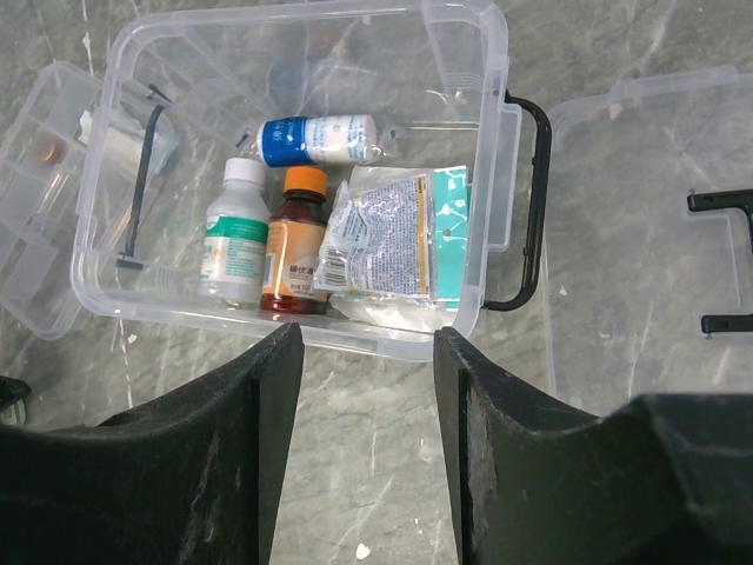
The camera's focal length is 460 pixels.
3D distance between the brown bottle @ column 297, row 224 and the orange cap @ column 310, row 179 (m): 0.034
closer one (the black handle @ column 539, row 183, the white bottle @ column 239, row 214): black handle
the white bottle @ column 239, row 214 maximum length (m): 0.100
